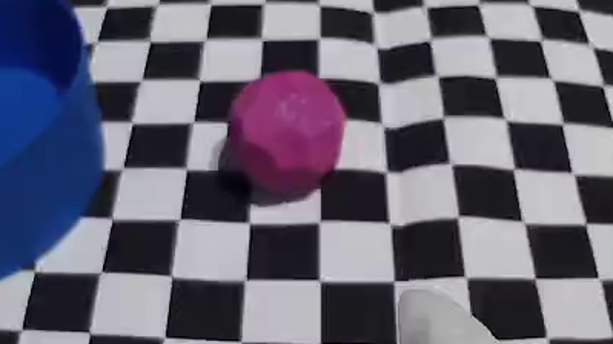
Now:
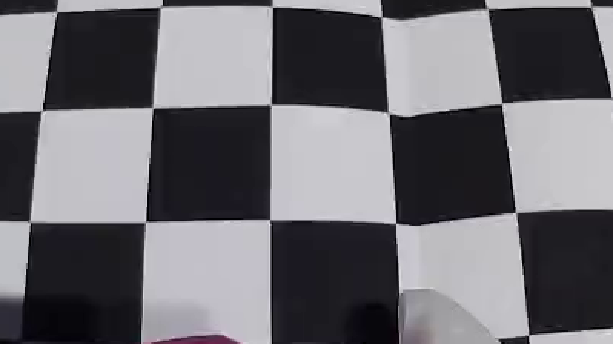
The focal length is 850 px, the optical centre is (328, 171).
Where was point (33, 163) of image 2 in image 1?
[201, 62]
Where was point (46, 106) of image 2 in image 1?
[207, 41]
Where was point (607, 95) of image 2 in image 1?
[487, 38]
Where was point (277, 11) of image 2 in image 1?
[322, 8]
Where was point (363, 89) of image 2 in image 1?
[364, 38]
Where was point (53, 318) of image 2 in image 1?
[212, 118]
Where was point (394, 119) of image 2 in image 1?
[379, 51]
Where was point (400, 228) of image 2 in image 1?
[382, 88]
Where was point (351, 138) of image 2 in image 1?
[358, 54]
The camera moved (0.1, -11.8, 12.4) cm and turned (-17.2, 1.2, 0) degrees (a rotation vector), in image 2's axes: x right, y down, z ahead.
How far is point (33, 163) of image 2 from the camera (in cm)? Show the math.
In image 1: (201, 62)
Lens distortion: too large to triangulate
Depth by eye ≈ 13.5 cm
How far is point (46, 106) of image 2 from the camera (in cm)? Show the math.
In image 1: (207, 41)
Lens distortion: too large to triangulate
Depth by eye ≈ 13.9 cm
